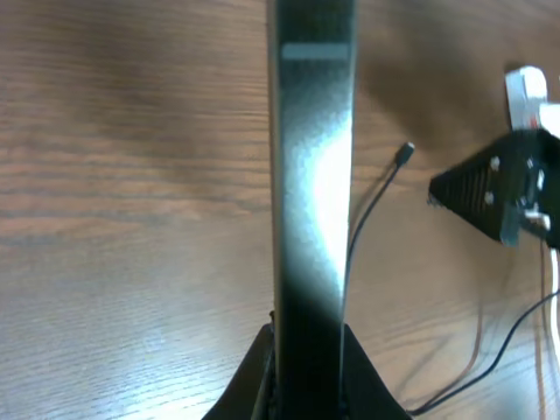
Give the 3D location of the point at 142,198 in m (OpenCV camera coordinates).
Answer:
(-0.108, -0.009, 0.312)

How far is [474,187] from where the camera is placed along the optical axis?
0.23m

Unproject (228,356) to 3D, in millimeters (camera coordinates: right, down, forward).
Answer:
(-44, 126, 332)

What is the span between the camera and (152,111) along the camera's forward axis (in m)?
0.32

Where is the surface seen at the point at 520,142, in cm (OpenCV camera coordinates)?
(13.5, -3.8, 19.9)

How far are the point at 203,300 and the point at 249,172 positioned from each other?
119 mm

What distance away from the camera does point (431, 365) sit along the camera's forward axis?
42.2 cm

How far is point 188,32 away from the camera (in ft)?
1.09

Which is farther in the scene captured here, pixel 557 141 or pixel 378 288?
pixel 378 288

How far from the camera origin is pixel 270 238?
0.35 m

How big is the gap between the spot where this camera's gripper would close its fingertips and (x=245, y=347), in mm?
261

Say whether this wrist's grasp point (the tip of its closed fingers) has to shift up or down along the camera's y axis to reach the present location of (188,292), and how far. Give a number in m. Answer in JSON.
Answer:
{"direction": "down", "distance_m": 0.034}

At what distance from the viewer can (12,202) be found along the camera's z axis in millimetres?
279

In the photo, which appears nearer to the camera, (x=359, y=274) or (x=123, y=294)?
(x=123, y=294)

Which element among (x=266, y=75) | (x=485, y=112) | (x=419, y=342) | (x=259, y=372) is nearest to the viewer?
(x=259, y=372)

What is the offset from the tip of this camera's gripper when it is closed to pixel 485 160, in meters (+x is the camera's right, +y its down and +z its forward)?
(0.119, -0.064, 0.127)

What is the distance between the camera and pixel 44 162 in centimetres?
28.8

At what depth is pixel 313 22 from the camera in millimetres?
50

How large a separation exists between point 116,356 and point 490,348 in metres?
0.43

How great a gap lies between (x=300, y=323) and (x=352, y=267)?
1.098ft

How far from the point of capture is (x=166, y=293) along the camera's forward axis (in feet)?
1.03

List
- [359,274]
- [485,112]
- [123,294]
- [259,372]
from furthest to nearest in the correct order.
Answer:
[485,112] → [359,274] → [123,294] → [259,372]

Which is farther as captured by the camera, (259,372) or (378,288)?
(378,288)

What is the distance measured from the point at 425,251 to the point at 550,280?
10.00 inches

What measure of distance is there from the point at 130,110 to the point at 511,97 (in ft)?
1.59

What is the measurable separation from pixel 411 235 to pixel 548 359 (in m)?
0.32

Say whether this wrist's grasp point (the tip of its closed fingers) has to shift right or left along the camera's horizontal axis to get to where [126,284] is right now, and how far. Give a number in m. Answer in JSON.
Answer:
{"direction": "left", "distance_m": 0.126}
